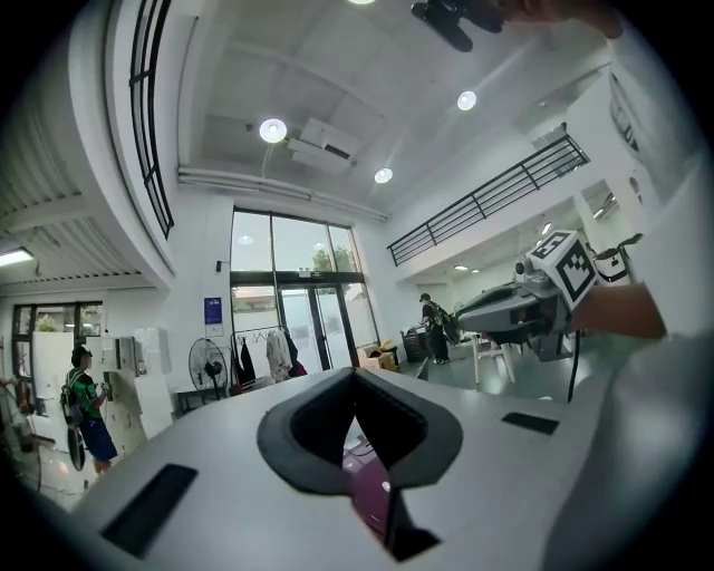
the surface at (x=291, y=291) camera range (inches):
145.3
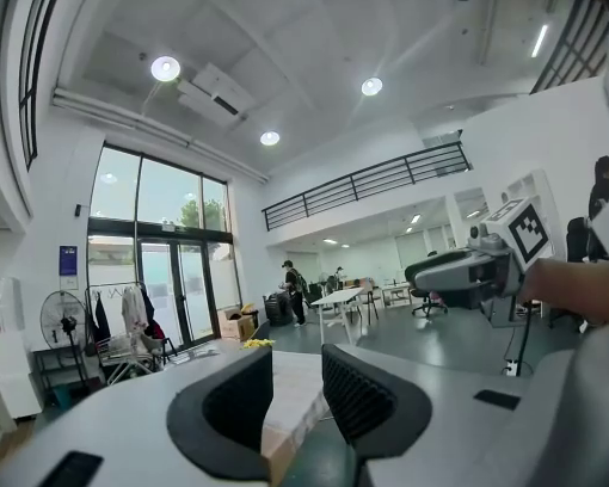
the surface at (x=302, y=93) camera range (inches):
153.8
